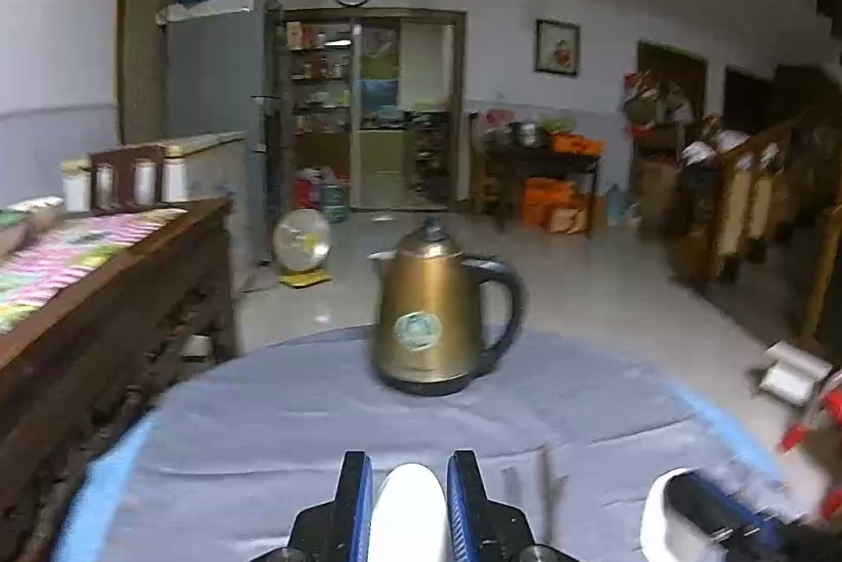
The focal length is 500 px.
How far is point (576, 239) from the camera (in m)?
3.955
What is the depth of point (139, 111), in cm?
230.3
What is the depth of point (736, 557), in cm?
14.3
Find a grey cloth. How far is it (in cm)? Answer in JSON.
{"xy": [248, 446], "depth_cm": 58.8}
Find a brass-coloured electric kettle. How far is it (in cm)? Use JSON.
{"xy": [427, 343], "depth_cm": 67.6}
